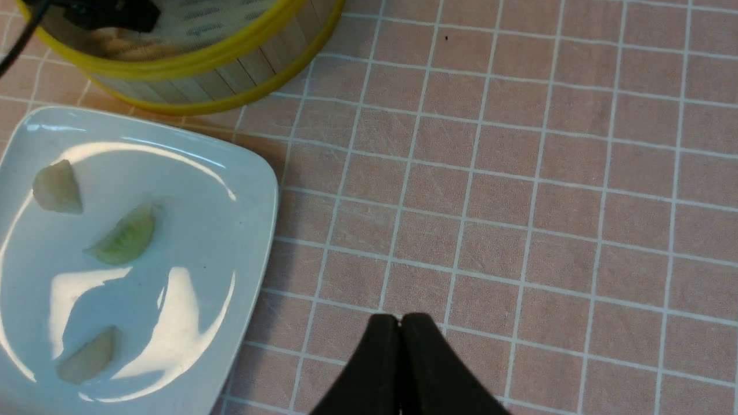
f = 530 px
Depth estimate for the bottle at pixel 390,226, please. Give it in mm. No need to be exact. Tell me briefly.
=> The camera can't see the bottle from here.
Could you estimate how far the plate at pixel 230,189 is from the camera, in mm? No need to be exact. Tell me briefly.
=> 413mm.
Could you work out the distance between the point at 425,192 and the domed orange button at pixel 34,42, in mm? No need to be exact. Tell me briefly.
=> I can't answer that: there isn't a domed orange button in the photo.
